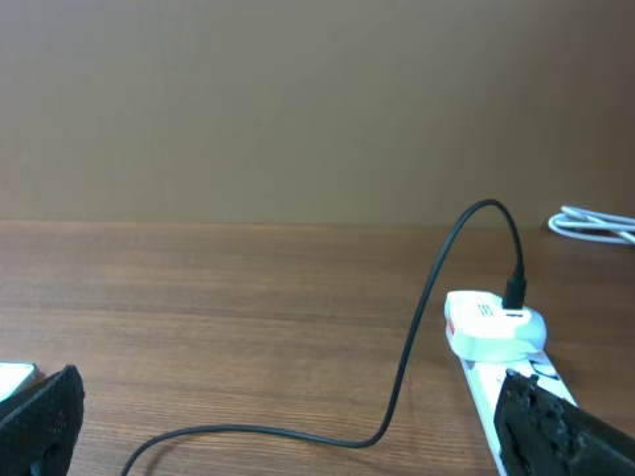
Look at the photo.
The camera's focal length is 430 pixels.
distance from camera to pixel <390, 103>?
567 mm
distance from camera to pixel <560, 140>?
586 mm
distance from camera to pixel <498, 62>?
544 mm
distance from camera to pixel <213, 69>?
552 mm
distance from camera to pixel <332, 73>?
552 mm
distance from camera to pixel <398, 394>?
342 mm
